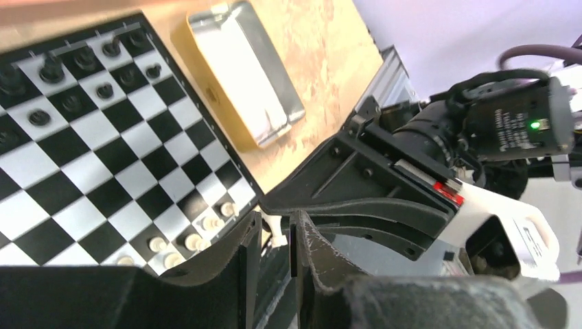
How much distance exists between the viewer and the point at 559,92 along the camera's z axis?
0.190 metres

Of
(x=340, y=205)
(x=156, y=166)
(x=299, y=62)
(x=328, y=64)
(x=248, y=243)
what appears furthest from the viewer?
(x=328, y=64)

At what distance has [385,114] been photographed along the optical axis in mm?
539

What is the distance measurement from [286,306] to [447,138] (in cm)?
34.3

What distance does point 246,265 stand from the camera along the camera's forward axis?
0.304 ft

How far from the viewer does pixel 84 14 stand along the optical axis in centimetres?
31.2

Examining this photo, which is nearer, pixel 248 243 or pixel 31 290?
pixel 31 290

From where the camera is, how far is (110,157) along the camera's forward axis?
307mm

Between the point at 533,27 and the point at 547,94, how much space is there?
0.559m

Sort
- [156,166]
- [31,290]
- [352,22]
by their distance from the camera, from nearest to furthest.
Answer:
[31,290] → [156,166] → [352,22]

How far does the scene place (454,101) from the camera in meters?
0.259

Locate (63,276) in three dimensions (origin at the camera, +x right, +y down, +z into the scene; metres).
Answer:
(-0.026, 0.012, 0.033)

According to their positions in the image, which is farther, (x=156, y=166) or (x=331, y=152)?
(x=156, y=166)

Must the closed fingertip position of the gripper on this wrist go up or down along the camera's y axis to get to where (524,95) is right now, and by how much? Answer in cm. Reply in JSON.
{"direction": "up", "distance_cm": 7.4}

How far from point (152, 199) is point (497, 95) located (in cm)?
34.3

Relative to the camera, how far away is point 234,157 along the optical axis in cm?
40.5

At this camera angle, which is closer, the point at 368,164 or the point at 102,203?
the point at 368,164

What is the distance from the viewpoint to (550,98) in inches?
7.33

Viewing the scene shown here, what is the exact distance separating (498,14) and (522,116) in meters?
0.551

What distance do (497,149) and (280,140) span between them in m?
0.320

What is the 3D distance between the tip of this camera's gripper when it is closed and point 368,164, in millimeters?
82

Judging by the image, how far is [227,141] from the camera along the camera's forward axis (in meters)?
0.403

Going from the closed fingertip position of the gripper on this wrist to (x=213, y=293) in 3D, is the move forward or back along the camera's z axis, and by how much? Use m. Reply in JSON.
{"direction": "back", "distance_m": 0.093}

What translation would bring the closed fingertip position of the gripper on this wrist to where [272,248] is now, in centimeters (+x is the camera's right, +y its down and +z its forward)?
(-2.7, 9.7, 29.5)

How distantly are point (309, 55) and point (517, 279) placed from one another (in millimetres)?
483

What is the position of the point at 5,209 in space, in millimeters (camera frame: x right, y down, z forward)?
(-248, 36, 251)

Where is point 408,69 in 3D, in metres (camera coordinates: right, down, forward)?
(0.302, -0.261, 0.783)
